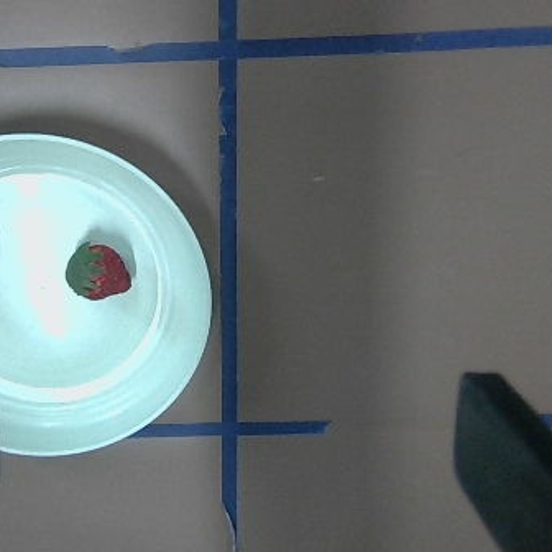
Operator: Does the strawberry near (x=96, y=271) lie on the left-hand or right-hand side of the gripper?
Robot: left
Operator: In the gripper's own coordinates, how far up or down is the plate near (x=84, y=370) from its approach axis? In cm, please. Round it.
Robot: down: 12 centimeters
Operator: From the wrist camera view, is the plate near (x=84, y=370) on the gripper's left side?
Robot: yes
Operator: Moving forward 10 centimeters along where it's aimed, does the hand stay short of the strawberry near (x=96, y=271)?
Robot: yes
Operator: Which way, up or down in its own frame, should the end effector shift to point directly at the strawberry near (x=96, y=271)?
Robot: down
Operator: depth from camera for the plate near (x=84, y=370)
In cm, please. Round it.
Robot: 46 centimeters
